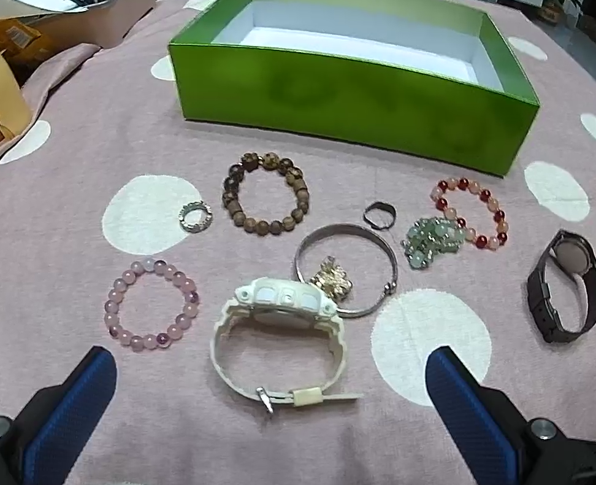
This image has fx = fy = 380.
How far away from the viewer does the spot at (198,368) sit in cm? 18 centimeters
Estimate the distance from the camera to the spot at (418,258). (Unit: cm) 22 centimeters
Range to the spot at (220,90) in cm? 27 centimeters
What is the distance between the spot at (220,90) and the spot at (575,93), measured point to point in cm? 47 centimeters
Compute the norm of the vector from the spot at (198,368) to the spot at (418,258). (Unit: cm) 14 centimeters
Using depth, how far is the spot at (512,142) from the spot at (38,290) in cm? 35 centimeters
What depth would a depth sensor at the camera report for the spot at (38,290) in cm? 20 centimeters
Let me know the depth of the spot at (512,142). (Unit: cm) 24 centimeters
